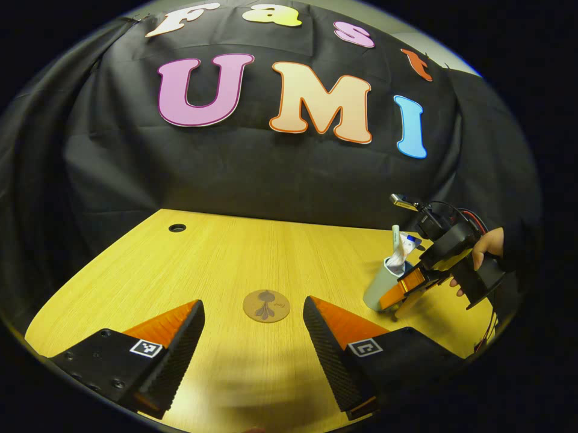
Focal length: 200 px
How far are the spot at pixel (270,121) and the cup at pixel (380,290) from each other? -> Best guess: 554 millimeters.
What is the distance between the camera and the desktop at pixel (177,228)? -> Its depth is about 502 millimeters.
Which lies at a shorter distance from the camera: the spot at pixel (379,102) or the coaster at pixel (267,305)? -> The coaster at pixel (267,305) is closest.
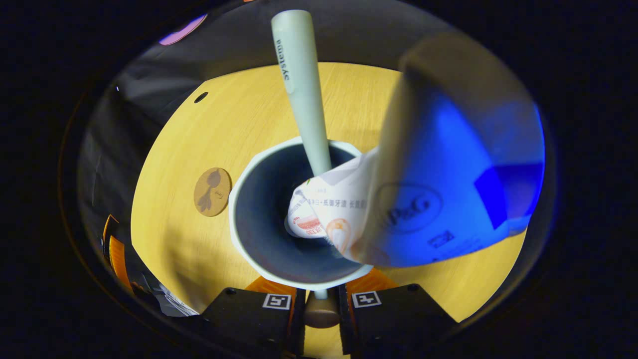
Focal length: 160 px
How far are the coaster at pixel (212,191) and the spot at pixel (238,89) from each other? -> Best guess: 296 millimeters.
What is the distance between the camera and the spot at pixel (329,78)? -> Its depth is about 263 millimeters.
Which lies at a shorter distance from the camera: the spot at pixel (333,100) or the coaster at pixel (212,191)? -> The coaster at pixel (212,191) is closest.
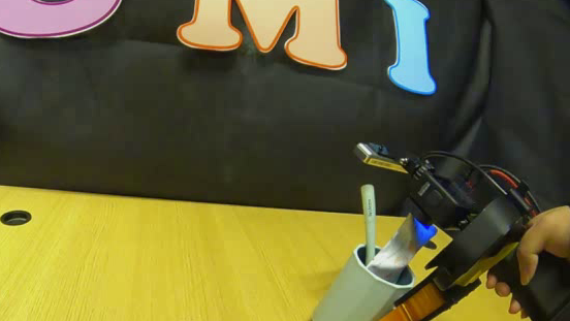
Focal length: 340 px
How far are the toothbrush at pixel (369,220) and the white-and-blue toothpaste tube at pixel (396,252) from each other? -> Best guess: 50 millimeters.
What is the distance between the camera and the yellow desktop at pixel (100,271)? -> Its depth is about 346 millimeters.
Which lies at a shorter distance from the camera: the spot at pixel (209,162) or the toothbrush at pixel (369,220)? -> The toothbrush at pixel (369,220) is closest.
